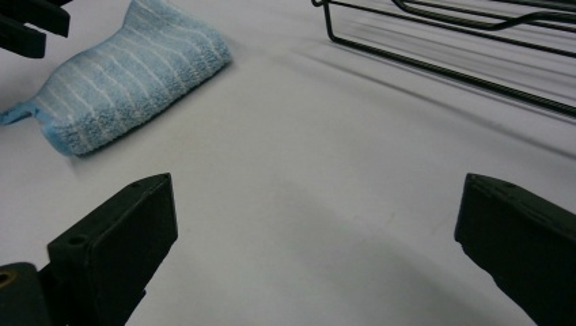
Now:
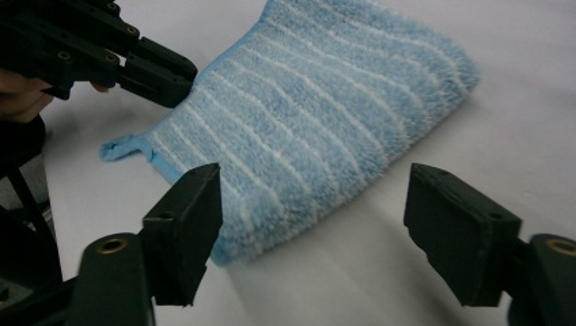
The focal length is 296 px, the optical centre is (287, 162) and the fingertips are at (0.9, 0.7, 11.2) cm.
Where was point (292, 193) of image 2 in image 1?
[102, 106]
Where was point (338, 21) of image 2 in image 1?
[165, 24]
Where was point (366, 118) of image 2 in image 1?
[156, 70]
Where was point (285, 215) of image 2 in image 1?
[97, 117]
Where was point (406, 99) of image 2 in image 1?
[179, 59]
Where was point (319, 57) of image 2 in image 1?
[150, 45]
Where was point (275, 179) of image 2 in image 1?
[95, 101]
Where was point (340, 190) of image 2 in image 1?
[136, 108]
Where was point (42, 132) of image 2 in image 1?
out of view
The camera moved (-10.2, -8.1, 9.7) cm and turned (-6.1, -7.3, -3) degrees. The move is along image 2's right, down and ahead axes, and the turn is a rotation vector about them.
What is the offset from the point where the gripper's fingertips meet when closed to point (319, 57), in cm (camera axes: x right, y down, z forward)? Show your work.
Match in image 1: (150, 45)
Lens distortion: small
With the camera's turn undone = (150, 45) rotated by (6.1, 7.3, 3) degrees = (195, 7)
Shift in x = 195 - 319 = -124 px
Pixels from centre = 195 - 287 = -92 px
Depth = (focal length * move right - pixels from centre * move ahead) / shift = (296 * (-10.2) - (-92) * 9.7) / (-124) = (-3019.2 - (-892.4)) / (-124) = -2126.8 / (-124) = 17.2 cm
Right of the camera = (x - centre x) * depth / focal length = (319 - 287) * 17.2 / 296 = 1.9 cm
Down from the camera = (y - centre y) * depth / focal length = (57 - 162) * 17.2 / 296 = -6.1 cm
Offset = (right, down, depth) - fingertips = (1.9, -6.1, 17.2) - (0.9, 0.7, 11.2) = (1.0, -6.8, 6.0) cm
Would closing now pinch that exact spot? no
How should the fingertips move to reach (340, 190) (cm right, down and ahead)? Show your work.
Match in image 1: (136, 108)
Lens distortion: small
With the camera's turn undone = (136, 108) rotated by (6.1, 7.3, 3) degrees = (181, 72)
Shift in x = 181 - 340 = -159 px
Pixels from centre = 181 - 287 = -106 px
Depth = (focal length * move right - pixels from centre * move ahead) / shift = (296 * (-10.2) - (-106) * 9.7) / (-159) = (-3019.2 - (-1028.2)) / (-159) = -1991 / (-159) = 12.5 cm
Right of the camera = (x - centre x) * depth / focal length = (340 - 287) * 12.5 / 296 = 2.2 cm
Down from the camera = (y - centre y) * depth / focal length = (190 - 162) * 12.5 / 296 = 1.2 cm
Offset = (right, down, depth) - fingertips = (2.2, 1.2, 12.5) - (0.9, 0.7, 11.2) = (1.3, 0.5, 1.3) cm
Would closing now pinch that exact spot? maybe
